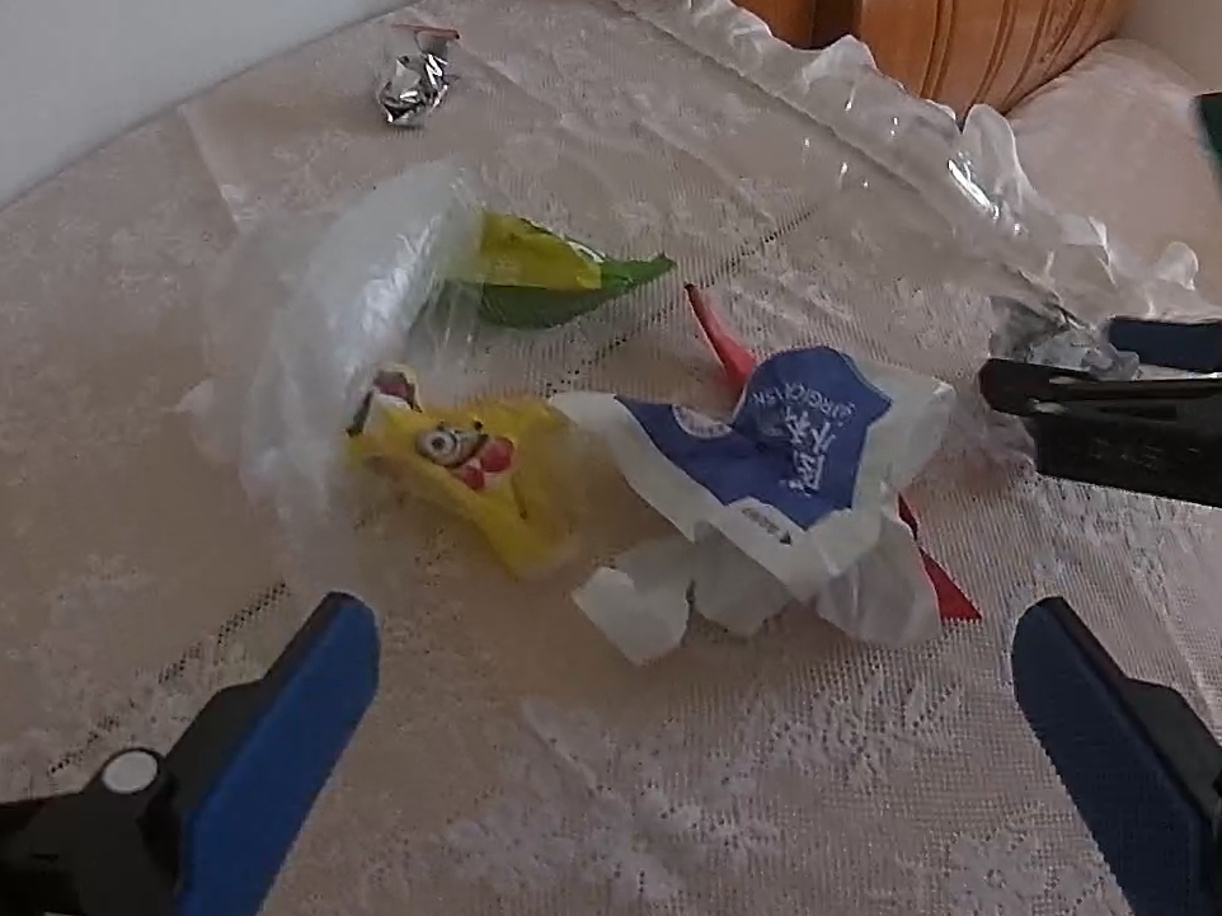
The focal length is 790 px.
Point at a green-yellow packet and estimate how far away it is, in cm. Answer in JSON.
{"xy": [555, 281], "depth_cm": 26.8}
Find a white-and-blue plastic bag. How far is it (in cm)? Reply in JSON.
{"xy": [784, 487], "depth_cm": 21.4}
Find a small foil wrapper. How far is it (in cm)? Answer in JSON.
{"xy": [408, 84], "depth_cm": 34.4}
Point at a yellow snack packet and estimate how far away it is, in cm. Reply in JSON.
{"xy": [468, 473], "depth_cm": 20.6}
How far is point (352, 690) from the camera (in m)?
0.10
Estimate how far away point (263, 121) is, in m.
0.34
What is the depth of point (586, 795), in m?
0.20
